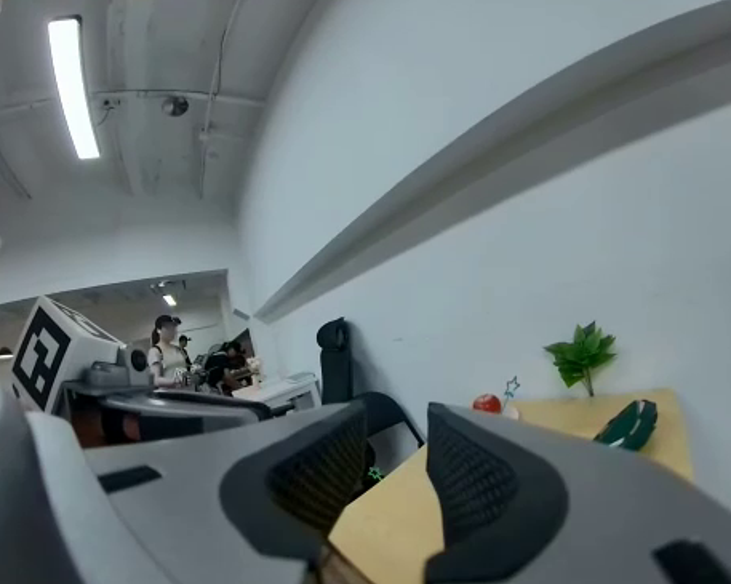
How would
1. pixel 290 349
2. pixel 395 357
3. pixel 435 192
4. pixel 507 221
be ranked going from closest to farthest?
pixel 507 221
pixel 435 192
pixel 395 357
pixel 290 349

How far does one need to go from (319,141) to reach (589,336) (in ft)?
4.353

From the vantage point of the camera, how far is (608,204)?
1.251 feet

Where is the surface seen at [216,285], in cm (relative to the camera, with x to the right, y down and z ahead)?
(-371.6, -14.0, 564.2)

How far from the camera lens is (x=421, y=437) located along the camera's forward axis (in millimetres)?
1031

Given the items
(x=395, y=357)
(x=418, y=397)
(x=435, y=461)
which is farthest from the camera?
(x=395, y=357)

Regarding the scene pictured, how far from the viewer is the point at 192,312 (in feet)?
17.636

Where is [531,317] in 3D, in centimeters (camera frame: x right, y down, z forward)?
(46.6, 7.6, 58.5)

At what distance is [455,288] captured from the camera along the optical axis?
784 millimetres

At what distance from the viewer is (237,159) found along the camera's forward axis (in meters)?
2.555

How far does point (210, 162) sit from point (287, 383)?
2607 mm

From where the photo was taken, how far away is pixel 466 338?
775 mm

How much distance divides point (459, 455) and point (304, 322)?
1.964 metres

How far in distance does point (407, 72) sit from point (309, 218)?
821 mm

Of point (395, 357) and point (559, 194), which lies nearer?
point (559, 194)

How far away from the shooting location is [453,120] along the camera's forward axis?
1.678 feet

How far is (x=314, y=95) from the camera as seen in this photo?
1078 millimetres

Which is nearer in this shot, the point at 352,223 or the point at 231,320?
the point at 352,223

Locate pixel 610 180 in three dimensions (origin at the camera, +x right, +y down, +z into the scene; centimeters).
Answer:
(56.8, -26.5, 36.6)

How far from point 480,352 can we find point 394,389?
557 mm

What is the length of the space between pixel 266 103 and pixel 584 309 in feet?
8.771

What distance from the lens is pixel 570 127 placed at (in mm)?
406

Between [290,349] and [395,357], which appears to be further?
[290,349]
